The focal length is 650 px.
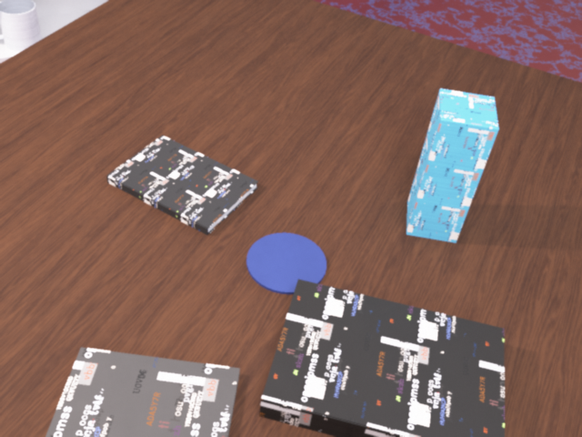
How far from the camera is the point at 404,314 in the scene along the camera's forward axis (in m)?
0.75

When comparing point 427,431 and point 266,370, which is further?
point 266,370

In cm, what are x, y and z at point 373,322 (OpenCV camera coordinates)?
(9.3, 11.8, 74.1)

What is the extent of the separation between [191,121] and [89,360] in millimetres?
463

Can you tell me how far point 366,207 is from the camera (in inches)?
36.74

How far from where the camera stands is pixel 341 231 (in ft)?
2.93

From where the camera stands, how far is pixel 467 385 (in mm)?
692

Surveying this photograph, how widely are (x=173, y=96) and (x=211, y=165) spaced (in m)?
0.20

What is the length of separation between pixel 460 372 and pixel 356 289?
17.2cm

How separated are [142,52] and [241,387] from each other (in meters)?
0.71

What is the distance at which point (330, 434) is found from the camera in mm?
673

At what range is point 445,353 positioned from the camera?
2.361 ft

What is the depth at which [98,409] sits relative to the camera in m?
0.66

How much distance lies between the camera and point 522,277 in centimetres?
86.1

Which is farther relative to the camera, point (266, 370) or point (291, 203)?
point (291, 203)

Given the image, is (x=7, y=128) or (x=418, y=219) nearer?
(x=418, y=219)

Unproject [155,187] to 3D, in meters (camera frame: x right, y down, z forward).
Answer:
(-0.188, -0.043, 0.905)
